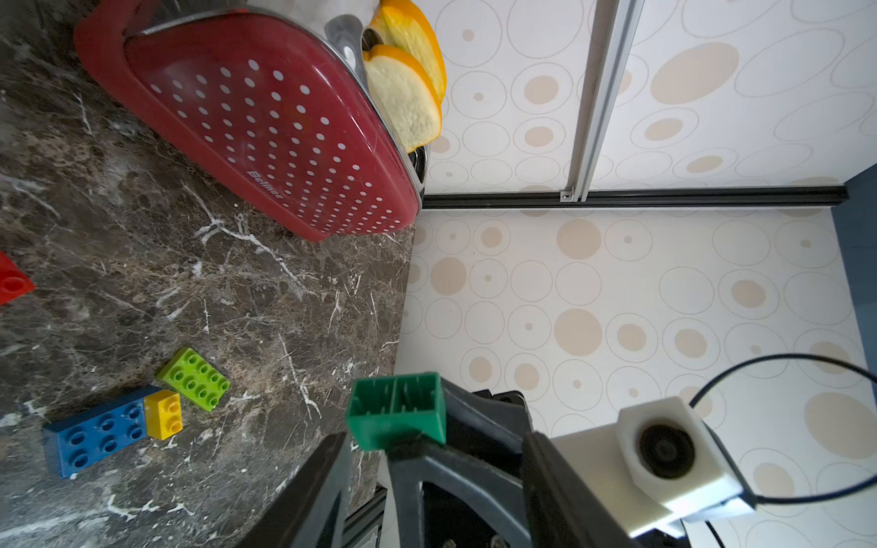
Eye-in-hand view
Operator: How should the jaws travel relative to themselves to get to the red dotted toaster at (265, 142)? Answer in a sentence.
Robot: Move the gripper 5.6 inches to the left, 2.5 inches up and 8.5 inches forward.
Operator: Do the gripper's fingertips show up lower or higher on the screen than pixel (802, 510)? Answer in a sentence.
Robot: In the 2D image, the gripper's fingertips appear higher than pixel (802, 510).
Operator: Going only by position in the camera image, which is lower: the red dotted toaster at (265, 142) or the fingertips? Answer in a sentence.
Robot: In the camera image, the fingertips appear lower than the red dotted toaster at (265, 142).
